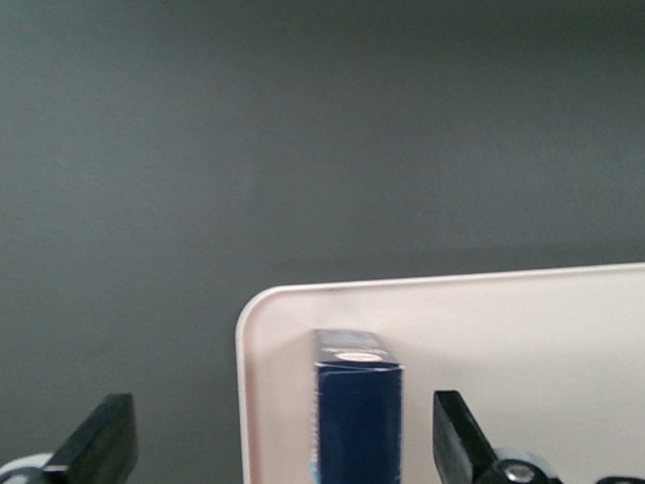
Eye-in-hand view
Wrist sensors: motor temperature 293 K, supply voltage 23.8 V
Query: In terms of distance from the camera, by what margin does the point at x=643, y=342 exceed the point at x=538, y=480?
Result: 0.270 m.
Query: Less than 0.88 m from the camera: is that where the point at x=541, y=149 is? True or false?
Result: True.
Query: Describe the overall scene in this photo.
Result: A pale, round-cornered tray sits on a plain dark grey surface, with a dark blue box standing inside it. Two black gripper fingers reach in from the bottom of the picture, one on each side of the box.
Query: Straight-line distance, the point at x=305, y=347 to the point at pixel x=356, y=438?
Result: 0.123 m.
Query: Who is nearer to the camera, the point at pixel x=356, y=438 or the point at x=395, y=274?
Result: The point at pixel x=356, y=438.
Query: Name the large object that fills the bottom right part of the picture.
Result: It is a pale tray with a raised rim and rounded corner.
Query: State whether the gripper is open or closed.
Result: The gripper is open, with a wide gap between its two fingers.
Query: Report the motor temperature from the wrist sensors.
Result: The motor temperature is 293 K.
